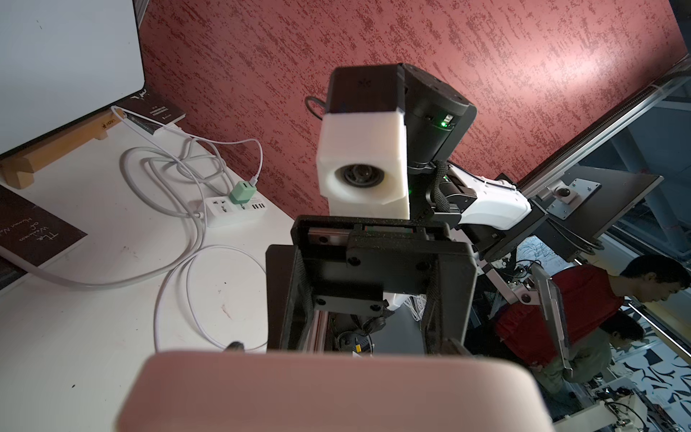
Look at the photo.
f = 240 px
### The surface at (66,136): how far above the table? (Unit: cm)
5.5

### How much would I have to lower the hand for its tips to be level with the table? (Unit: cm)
30.6

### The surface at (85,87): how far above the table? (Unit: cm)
8.6

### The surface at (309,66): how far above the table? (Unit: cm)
31.6

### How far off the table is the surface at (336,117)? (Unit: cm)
35.8

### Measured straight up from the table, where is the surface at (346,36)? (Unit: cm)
42.1

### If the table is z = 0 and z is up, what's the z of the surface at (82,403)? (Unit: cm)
0.0

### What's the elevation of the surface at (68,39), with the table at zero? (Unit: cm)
14.1

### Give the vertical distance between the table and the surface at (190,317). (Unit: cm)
0.0

